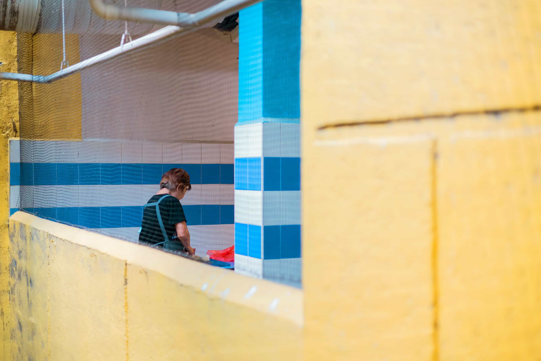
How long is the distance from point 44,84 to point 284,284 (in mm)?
2929

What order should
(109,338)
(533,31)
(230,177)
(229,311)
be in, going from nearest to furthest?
1. (533,31)
2. (229,311)
3. (109,338)
4. (230,177)

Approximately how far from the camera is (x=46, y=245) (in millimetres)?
2553

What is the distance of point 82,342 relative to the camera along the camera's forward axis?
6.56 ft

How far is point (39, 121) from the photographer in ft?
11.2

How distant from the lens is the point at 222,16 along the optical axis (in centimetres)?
142

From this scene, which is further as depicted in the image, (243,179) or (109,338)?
(243,179)

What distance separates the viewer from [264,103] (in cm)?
250

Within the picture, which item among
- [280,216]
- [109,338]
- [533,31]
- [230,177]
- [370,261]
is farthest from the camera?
[230,177]

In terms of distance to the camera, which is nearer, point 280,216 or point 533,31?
point 533,31

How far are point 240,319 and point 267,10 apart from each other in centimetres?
187

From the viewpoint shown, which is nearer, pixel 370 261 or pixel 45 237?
pixel 370 261

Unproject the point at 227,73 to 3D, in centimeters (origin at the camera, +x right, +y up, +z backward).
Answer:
(-38, 94, -415)

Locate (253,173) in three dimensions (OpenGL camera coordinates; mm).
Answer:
(-88, 37, -2520)

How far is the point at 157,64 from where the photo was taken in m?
4.00

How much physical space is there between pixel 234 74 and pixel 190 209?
55.4 inches

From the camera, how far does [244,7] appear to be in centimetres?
129

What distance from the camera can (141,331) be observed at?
59.3 inches

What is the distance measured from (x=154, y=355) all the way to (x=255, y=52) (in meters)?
1.69

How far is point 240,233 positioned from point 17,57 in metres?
2.54

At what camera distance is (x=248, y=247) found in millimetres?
2535

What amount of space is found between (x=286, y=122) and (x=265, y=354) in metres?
1.76

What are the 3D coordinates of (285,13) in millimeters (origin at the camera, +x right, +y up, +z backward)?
(78, 888, -2529)
